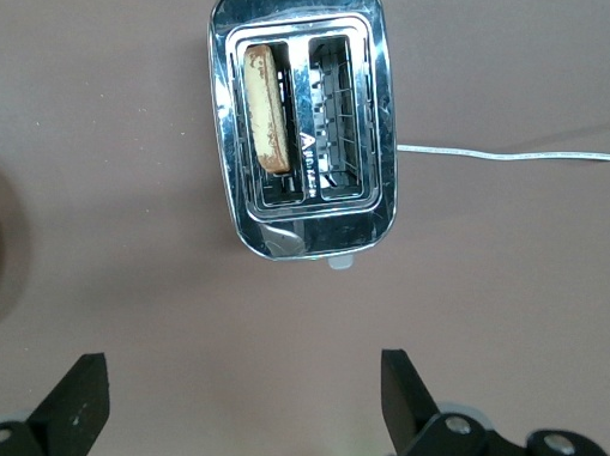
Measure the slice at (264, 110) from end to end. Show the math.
Actual size: about 11.2 cm
Edges: (255, 45), (274, 174)
Apparent size = sqrt((274 - 255)^2 + (174 - 45)^2) = 130 px
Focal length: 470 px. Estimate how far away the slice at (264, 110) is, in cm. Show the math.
Depth = focal length * actual size / apparent size = 470 * 11.2 / 130 = 40.5 cm
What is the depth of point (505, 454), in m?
0.10
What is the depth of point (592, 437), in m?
0.66
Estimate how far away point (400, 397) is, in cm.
12.3
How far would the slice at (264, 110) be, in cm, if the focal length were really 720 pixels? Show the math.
Depth = focal length * actual size / apparent size = 720 * 11.2 / 130 = 62.0 cm
